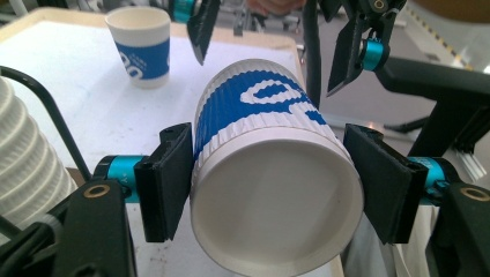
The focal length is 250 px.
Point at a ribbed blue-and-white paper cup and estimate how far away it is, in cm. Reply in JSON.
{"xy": [276, 194], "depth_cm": 7.7}
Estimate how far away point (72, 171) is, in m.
0.25
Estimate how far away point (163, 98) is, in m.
0.36
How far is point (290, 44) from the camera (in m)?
0.55
